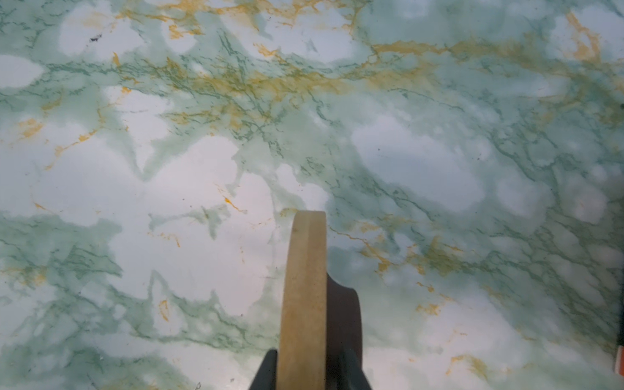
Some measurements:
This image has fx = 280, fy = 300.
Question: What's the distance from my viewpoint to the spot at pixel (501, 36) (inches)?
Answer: 7.3 inches.

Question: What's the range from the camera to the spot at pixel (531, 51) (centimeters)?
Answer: 18.3 centimeters.

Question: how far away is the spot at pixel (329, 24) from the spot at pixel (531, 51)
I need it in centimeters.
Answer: 12.9 centimeters.

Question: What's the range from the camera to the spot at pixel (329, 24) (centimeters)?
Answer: 18.9 centimeters.

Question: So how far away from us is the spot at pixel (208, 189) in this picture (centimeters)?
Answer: 17.7 centimeters.

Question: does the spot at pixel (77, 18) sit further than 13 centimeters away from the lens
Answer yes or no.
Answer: Yes.

